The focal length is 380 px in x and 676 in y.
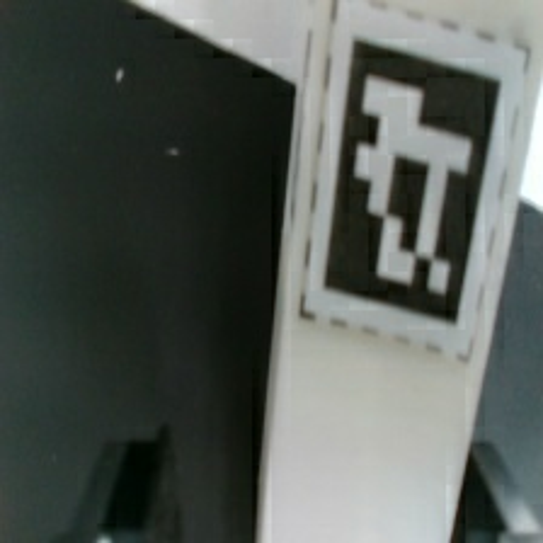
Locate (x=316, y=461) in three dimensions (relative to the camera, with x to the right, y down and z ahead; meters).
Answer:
(0.007, 0.018, 0.063)

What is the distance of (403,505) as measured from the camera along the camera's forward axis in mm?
64

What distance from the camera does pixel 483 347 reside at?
0.192 ft

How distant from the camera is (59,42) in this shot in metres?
0.079

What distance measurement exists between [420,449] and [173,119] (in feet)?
0.196

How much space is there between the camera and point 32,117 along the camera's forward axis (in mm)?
82

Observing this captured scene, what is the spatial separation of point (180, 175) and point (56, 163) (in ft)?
0.087

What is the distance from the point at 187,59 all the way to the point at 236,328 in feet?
0.115

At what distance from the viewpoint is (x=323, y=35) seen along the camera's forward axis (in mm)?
51

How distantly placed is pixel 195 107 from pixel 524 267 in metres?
0.075

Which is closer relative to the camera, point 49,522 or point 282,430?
point 282,430

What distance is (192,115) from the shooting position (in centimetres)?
8.1

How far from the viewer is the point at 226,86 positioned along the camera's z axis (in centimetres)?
8.0

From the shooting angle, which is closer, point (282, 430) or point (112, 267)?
point (282, 430)

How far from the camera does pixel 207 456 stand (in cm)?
9.6

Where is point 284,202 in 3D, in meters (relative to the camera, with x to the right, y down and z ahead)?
(0.002, -0.008, 0.084)

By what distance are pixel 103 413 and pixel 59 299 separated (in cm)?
1.9

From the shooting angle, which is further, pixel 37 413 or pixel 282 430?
pixel 37 413

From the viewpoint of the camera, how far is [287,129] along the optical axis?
3.21 inches

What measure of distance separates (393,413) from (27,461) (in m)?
0.091

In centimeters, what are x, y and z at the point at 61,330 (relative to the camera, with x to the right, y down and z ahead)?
(-5.0, 0.8, 9.1)
